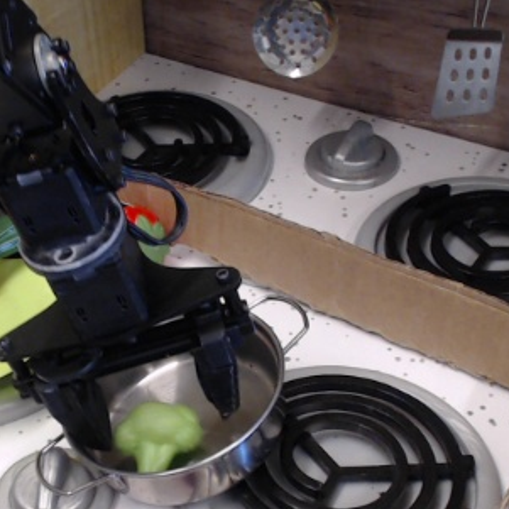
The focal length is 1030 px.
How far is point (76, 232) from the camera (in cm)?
34.9
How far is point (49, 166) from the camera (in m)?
0.331
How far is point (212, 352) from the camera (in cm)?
39.5
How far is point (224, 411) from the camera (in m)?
0.424
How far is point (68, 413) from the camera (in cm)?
41.5
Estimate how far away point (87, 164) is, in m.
0.342
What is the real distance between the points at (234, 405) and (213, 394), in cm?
1.2
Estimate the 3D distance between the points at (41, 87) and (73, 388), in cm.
14.1
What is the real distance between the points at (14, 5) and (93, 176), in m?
0.071
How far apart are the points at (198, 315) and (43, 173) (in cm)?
9.4
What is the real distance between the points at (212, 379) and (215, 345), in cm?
1.9
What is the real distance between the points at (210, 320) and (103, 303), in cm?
4.4
